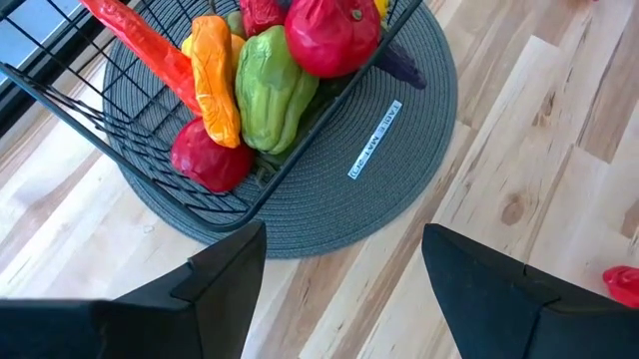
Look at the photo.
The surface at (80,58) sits 346 millimetres from the camera.
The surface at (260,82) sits 247 millimetres from the camera.
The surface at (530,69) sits 356 millimetres from the camera.
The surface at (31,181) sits 315 millimetres from the camera.
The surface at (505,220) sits 315 millimetres from the camera.
